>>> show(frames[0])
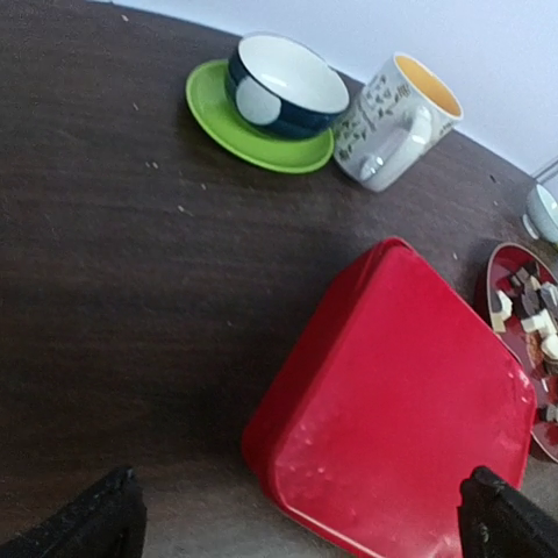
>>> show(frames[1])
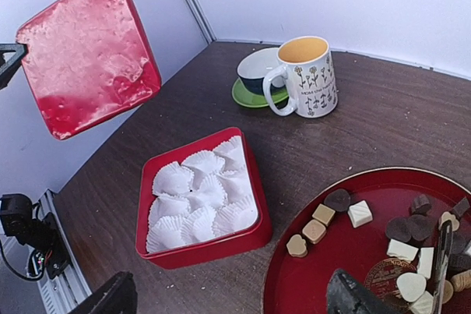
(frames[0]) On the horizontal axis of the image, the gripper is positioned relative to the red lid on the left.
